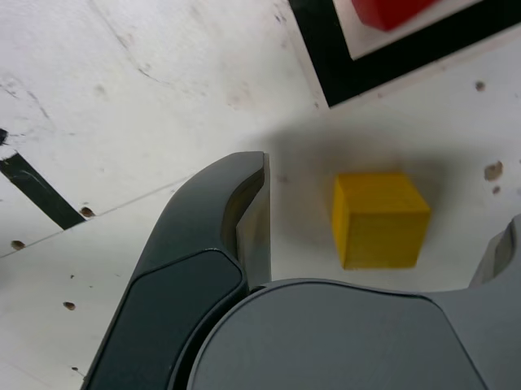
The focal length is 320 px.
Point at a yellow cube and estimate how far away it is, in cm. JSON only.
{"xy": [380, 220], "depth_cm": 15.4}
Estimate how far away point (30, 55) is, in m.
0.152
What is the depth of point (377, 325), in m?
0.056
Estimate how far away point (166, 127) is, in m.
0.172
